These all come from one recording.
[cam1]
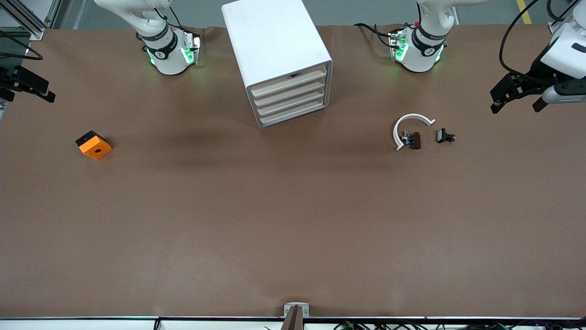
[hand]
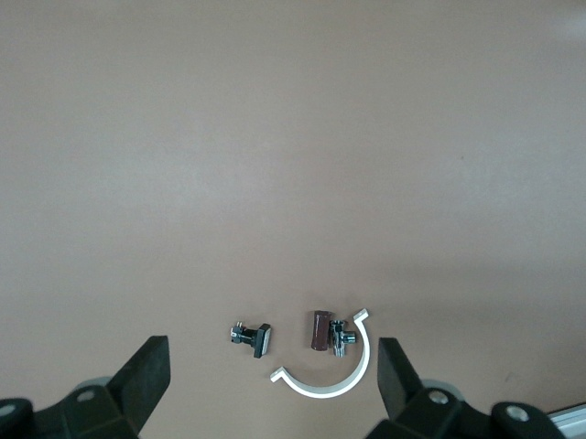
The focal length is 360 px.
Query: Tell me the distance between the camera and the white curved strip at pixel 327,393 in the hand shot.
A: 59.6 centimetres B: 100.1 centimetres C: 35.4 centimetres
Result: A
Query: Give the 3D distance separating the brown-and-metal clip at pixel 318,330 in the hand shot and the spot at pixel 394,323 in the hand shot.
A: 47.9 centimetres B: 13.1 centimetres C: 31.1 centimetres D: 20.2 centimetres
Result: B
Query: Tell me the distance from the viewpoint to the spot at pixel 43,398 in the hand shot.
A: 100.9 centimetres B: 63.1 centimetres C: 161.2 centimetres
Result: B
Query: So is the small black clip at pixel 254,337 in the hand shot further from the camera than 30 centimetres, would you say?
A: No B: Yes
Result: B
